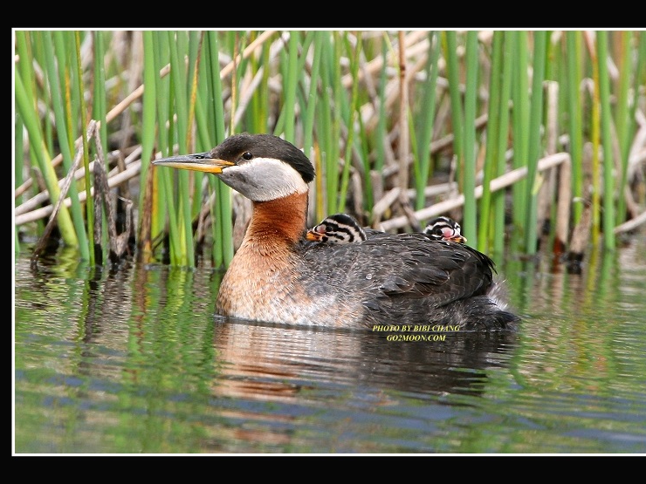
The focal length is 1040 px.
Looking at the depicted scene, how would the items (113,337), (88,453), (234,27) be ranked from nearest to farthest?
(88,453)
(113,337)
(234,27)

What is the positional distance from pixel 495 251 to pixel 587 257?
1.43m

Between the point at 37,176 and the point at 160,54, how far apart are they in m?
2.06

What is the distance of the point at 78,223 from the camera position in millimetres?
9952

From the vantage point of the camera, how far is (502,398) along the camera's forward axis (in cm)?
601

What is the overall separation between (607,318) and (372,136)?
576cm

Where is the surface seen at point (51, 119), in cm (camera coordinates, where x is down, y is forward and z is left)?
(-133, 1138, 297)

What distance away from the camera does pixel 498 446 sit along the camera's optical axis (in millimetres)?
5172

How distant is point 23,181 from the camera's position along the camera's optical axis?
1102 centimetres

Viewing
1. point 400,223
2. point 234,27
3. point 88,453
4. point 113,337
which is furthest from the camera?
point 400,223

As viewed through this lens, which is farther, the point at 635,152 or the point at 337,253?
the point at 635,152

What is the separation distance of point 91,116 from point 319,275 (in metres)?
4.52

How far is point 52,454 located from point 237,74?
527 centimetres

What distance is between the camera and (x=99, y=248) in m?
10.1

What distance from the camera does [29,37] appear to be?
9956 millimetres

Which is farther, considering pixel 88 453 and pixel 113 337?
pixel 113 337

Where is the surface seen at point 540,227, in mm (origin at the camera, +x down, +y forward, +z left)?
(-187, 13061, -2742)

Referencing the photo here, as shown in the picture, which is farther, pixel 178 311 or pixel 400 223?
pixel 400 223

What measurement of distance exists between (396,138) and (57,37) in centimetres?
573

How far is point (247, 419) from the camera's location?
5.42m

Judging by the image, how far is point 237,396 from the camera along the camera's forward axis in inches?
228

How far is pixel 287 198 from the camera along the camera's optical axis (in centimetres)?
851

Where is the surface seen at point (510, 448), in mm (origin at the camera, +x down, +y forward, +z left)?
(1030, 5167, -932)
